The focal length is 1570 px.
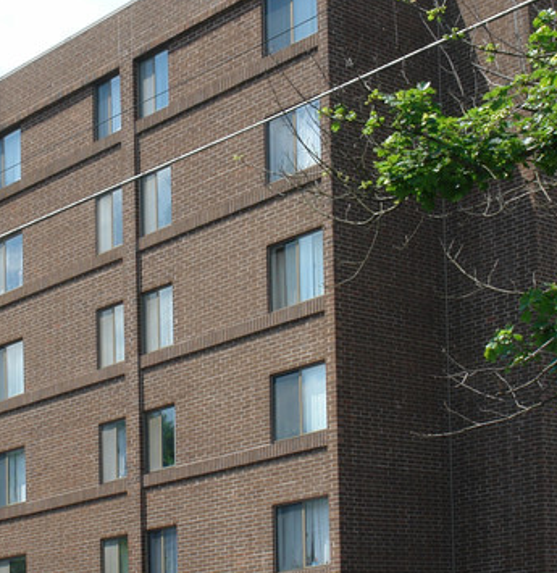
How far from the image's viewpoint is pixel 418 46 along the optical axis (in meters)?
30.8

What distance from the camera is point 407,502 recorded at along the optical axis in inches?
1131

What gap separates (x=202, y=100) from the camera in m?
31.2

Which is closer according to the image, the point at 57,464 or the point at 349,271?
the point at 349,271

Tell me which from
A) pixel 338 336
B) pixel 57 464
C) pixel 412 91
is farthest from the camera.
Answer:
pixel 57 464

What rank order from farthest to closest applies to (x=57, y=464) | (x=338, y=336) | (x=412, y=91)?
(x=57, y=464)
(x=338, y=336)
(x=412, y=91)

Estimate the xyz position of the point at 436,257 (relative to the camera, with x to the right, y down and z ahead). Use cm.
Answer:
(300, -56, 3011)

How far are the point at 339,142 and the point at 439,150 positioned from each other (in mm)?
14033

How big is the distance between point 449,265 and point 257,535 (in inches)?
245

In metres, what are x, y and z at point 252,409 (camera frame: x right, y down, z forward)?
(-0.49, 2.29, 29.39)

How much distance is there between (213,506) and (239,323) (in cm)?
351

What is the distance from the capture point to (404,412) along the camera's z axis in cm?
2883

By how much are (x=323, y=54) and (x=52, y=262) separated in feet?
31.9

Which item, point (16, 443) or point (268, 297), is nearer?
point (268, 297)

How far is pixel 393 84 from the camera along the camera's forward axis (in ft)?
96.4

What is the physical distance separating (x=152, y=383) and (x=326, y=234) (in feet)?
18.9

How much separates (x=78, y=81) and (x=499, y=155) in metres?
21.8

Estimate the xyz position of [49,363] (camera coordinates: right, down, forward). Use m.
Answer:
(-5.15, 1.74, 35.09)

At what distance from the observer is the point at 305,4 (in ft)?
96.7

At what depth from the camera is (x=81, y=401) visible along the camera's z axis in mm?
33870

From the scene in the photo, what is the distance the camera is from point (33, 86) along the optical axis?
36.4 meters

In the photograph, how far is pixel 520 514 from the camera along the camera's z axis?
92.8 ft

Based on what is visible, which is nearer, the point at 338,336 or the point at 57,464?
the point at 338,336
